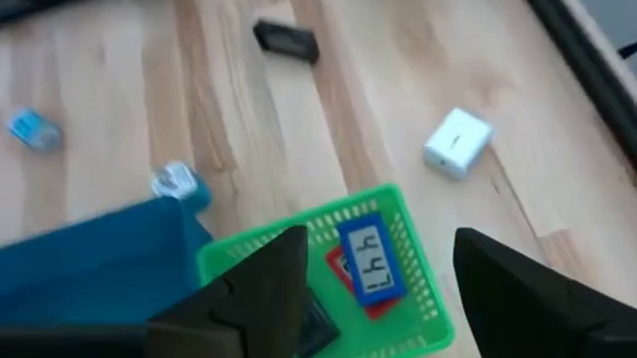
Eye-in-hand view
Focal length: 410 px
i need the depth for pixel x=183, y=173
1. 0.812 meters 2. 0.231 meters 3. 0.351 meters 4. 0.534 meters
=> 3. 0.351 meters
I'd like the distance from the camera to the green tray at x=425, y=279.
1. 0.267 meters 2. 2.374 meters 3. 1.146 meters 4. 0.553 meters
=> 1. 0.267 meters
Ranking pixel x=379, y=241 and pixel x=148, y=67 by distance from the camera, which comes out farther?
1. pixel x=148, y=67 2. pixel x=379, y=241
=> 1. pixel x=148, y=67
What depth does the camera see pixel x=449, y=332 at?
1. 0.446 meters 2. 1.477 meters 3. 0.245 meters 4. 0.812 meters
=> 3. 0.245 meters
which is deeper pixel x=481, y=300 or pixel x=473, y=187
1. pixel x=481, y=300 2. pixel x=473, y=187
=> 2. pixel x=473, y=187
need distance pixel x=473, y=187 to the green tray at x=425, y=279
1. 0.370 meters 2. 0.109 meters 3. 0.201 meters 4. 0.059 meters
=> 2. 0.109 meters
